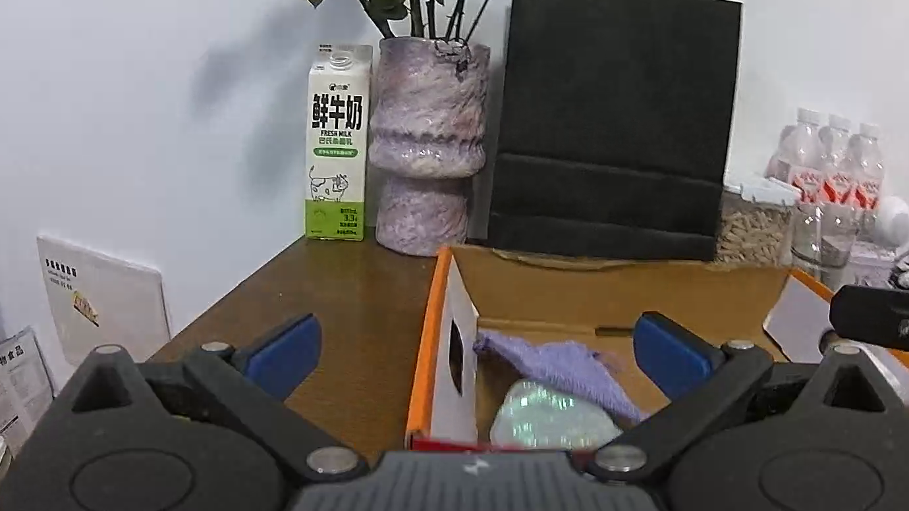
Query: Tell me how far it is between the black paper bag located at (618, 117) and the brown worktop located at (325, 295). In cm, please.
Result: 35.2 centimeters
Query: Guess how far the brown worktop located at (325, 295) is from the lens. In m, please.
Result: 0.443 meters
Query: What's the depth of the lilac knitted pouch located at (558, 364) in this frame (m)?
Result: 0.342 meters
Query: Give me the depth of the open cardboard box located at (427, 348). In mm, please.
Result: 241 millimeters
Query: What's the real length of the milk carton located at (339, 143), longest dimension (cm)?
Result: 23.9 centimeters
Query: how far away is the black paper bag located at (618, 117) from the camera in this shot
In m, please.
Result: 0.512 meters
